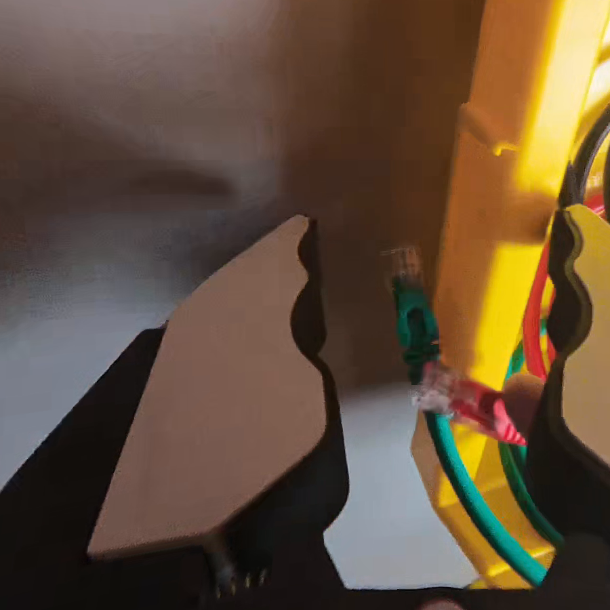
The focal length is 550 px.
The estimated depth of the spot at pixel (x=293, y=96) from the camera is 14.2 cm.
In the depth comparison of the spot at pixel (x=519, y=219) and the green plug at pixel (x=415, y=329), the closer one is the spot at pixel (x=519, y=219).
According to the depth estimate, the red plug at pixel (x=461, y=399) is 13.8 cm from the camera.
